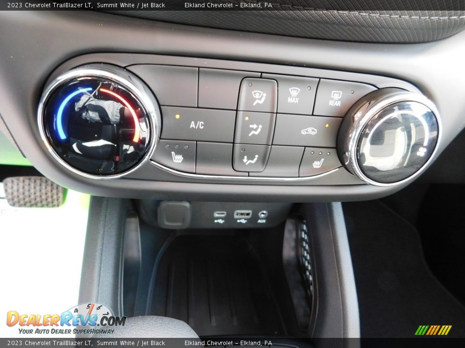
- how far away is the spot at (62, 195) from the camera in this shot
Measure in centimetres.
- 36.2 centimetres.
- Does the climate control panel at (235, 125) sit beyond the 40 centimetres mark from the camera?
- No.
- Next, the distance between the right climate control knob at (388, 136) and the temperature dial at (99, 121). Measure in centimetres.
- 15.4 centimetres.
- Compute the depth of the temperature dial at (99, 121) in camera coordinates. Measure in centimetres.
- 24.9 centimetres.
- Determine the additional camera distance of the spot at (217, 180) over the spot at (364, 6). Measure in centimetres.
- 5.2 centimetres.
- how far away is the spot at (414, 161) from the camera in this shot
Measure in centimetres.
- 28.0 centimetres.
